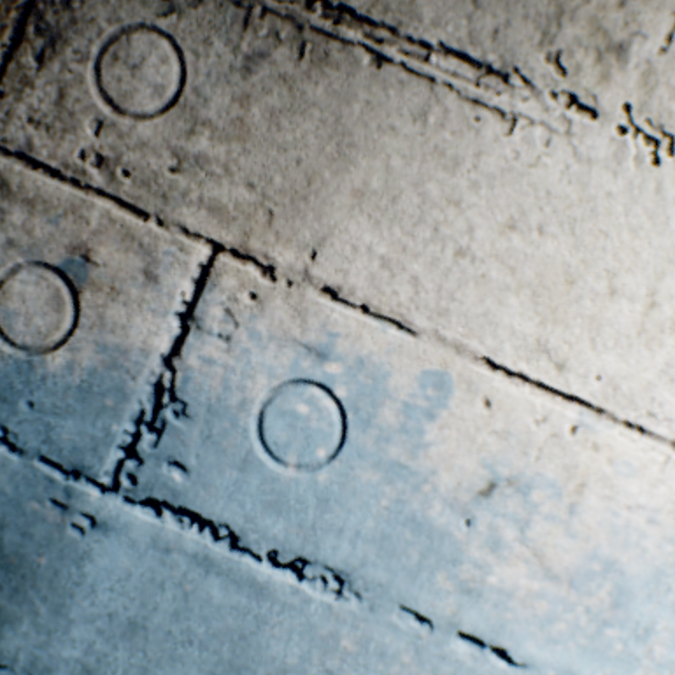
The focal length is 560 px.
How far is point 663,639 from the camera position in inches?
28.7

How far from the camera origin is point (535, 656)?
2.36ft

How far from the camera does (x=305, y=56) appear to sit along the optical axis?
72 centimetres

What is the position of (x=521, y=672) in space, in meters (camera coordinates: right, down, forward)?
(0.23, 0.43, 0.72)

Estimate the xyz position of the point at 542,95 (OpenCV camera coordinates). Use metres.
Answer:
(0.25, -0.30, 0.73)

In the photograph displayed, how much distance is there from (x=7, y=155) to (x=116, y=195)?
147mm

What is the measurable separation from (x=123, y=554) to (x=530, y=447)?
0.54 m

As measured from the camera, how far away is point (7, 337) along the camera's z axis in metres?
0.69

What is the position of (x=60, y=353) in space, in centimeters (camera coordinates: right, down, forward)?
(-36, 2, 69)

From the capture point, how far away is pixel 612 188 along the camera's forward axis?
2.41 feet

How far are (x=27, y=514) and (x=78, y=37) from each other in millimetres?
608

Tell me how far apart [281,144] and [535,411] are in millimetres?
464

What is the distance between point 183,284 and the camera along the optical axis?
0.70 meters

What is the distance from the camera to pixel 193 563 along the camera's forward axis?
698mm

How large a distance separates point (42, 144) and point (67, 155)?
3 cm

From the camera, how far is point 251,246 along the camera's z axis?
2.33ft

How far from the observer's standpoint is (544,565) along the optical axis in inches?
28.5

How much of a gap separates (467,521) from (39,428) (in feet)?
1.84
